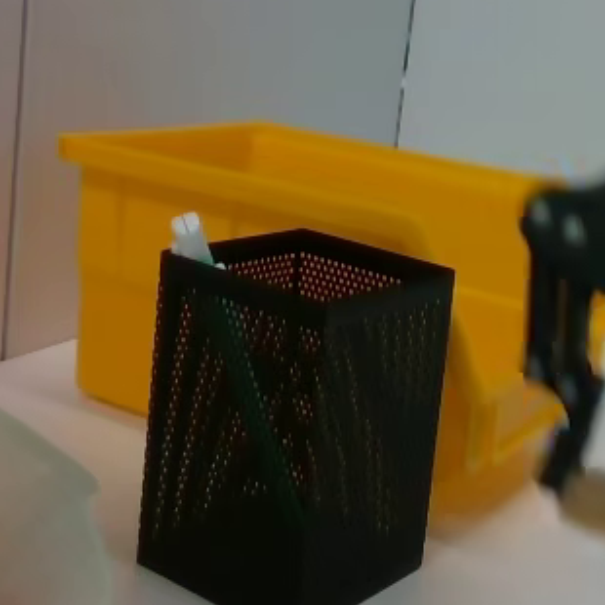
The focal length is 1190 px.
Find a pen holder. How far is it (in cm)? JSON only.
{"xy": [297, 356], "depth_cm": 35.6}
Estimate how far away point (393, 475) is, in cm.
39.6
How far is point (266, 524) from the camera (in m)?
0.37
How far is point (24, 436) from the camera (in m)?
0.36
